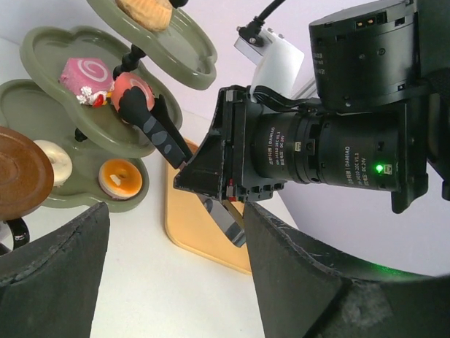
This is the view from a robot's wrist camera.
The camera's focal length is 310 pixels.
how far is the pink swirl cake at (x=86, y=79) in front of gripper along the direction its pointing
In millimetres, please. Roughly is fine. Return JSON. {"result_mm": 240}
The pink swirl cake at (x=86, y=79) — left of the gripper or not? Return JSON. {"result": true}
Suppose you drive the end effector forward by 300 millimetres. Would you still come up short of the white donut at (x=60, y=160)? Return JSON. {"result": false}
Am I, at my fingertips, closer than 200 millimetres to the yellow tray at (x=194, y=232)? Return JSON. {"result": false}
how far left or right do the fingers have to go to be in line with the orange donut at (x=120, y=181)
In millimetres, please. Roughly is fine. Return JSON. Positive means left. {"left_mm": 89}
If the gripper were to line up with the white donut at (x=60, y=160), would it shift left or right? Return JSON. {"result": "left"}
Find the depth of the orange donut at (x=120, y=181). In millimetres, please. Roughly is fine. Return JSON. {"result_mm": 486}
